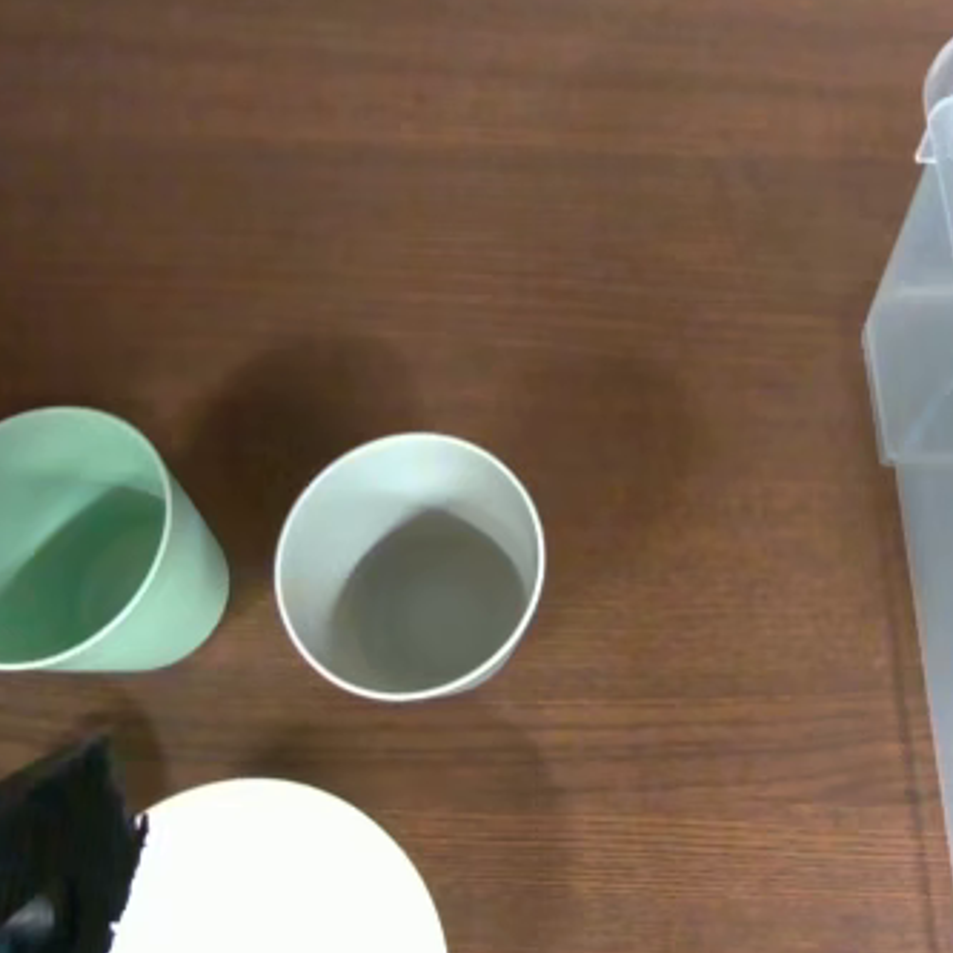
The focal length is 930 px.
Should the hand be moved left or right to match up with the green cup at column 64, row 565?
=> Left.
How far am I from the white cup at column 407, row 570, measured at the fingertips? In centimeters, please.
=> About 26.1cm.
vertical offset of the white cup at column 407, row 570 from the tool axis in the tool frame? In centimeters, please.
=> Down by 12.0cm.
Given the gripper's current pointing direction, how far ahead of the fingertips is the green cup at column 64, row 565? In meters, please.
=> About 0.207m.
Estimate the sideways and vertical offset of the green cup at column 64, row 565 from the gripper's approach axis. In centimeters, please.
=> Left by 18.6cm, down by 10.8cm.
